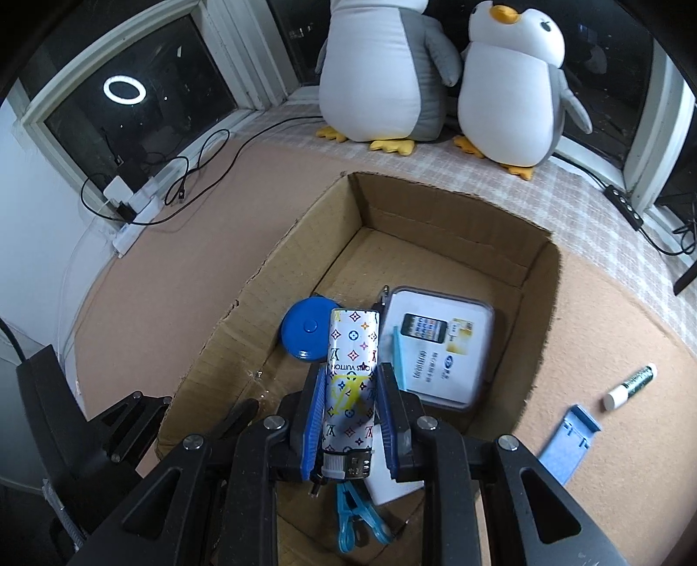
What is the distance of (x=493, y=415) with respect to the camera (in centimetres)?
12.5

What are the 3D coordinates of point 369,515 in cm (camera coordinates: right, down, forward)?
(1.2, 12.8, 12.3)

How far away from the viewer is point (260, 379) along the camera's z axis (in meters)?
0.199

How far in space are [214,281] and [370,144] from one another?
0.261 m

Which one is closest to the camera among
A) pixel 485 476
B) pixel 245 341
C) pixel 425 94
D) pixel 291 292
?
pixel 485 476

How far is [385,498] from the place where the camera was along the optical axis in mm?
119

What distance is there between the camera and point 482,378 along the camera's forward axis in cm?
13.9

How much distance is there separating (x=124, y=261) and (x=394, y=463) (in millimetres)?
515

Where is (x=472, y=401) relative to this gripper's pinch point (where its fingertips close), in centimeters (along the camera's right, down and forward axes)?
(7.0, 2.1, 0.7)

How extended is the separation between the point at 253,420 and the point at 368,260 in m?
0.159

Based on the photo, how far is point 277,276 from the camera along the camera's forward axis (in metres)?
0.185

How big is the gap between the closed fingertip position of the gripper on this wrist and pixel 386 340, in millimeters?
42

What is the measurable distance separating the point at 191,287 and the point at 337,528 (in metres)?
0.278

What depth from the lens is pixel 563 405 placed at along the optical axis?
140 mm

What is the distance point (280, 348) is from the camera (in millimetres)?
207

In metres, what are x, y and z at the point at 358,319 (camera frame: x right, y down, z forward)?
(0.004, 0.008, 0.124)

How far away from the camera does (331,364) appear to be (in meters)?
0.118

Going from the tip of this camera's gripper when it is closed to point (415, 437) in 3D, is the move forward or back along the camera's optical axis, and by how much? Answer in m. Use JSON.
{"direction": "back", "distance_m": 0.057}

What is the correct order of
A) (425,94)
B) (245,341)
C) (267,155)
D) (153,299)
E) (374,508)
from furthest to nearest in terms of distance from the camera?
(267,155) > (153,299) > (425,94) > (245,341) > (374,508)

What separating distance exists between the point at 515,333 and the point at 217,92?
696mm

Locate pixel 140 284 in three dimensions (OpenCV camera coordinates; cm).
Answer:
(-30.7, -2.6, 30.5)

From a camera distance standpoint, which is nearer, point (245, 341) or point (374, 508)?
point (374, 508)

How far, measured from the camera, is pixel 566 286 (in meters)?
0.177

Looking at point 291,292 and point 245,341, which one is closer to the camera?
point 245,341

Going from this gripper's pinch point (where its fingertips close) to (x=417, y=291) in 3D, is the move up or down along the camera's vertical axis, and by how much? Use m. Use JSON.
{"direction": "up", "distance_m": 0.043}

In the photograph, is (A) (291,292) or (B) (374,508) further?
(A) (291,292)

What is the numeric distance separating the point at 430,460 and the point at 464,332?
103 mm
